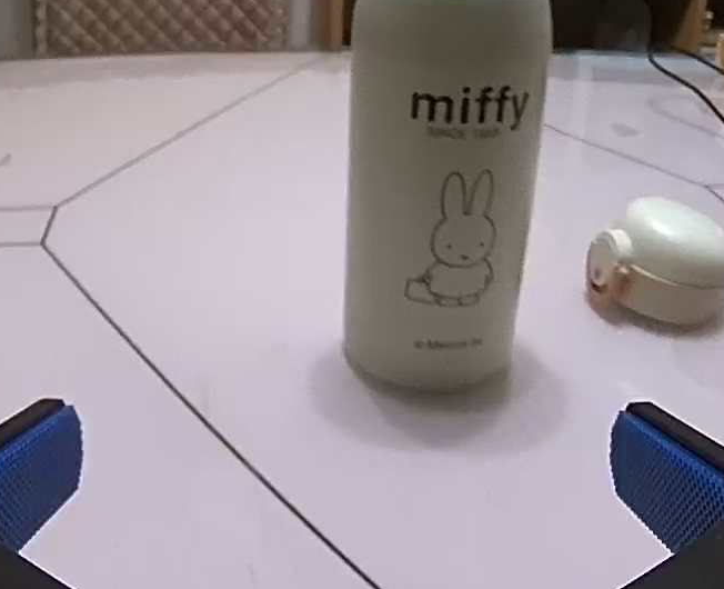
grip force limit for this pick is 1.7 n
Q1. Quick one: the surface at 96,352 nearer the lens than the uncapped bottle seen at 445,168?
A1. no

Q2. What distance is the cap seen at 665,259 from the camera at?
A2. 34.1 centimetres

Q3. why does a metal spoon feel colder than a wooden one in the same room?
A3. metal conducts heat away from your hand faster than wood does.

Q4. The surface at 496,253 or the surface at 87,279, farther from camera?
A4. the surface at 87,279

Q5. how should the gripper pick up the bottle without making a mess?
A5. grip it gently around the sides and keep it upright, in case there's liquid inside.

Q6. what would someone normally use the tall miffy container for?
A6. it's normally used for carrying and keeping drinks.

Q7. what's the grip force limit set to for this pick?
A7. the grip force limit is 1.7 n.

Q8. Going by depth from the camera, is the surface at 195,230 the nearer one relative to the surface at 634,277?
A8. no

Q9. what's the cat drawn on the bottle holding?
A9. it's a rabbit, holding a little bag

